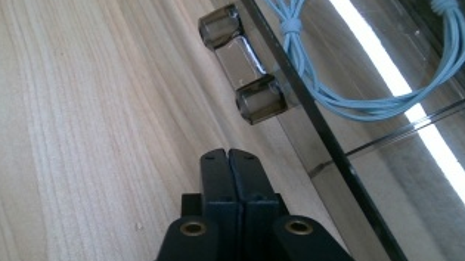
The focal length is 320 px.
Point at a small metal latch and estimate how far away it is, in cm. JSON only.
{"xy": [260, 98], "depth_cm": 8.5}
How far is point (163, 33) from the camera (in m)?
0.138
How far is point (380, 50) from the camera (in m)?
0.137
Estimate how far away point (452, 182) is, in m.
0.121
